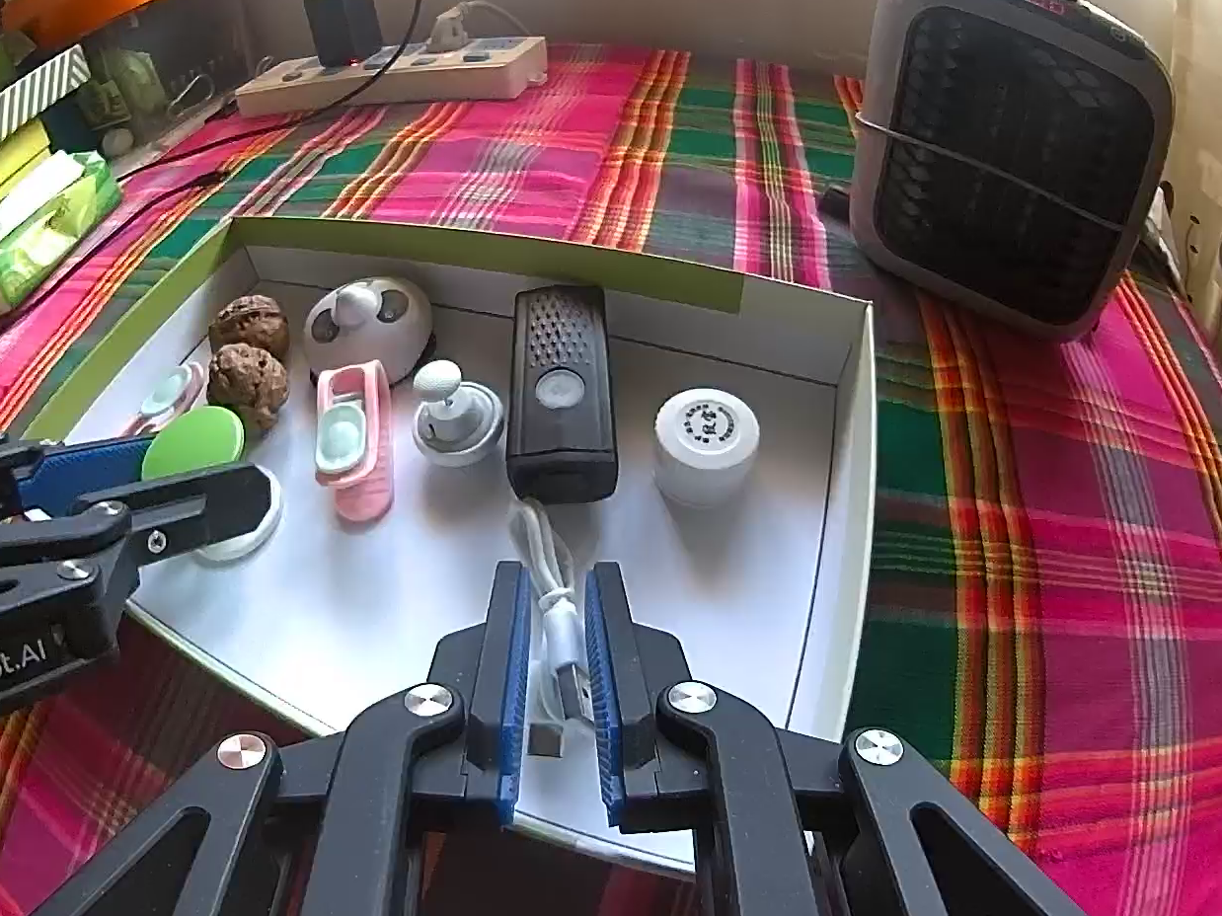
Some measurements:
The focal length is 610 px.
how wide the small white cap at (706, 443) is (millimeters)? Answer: approximately 26mm
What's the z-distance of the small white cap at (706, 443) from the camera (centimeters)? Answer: approximately 14.6cm
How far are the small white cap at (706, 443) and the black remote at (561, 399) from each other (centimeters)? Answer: approximately 3.8cm
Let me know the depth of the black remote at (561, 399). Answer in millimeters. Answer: approximately 153mm
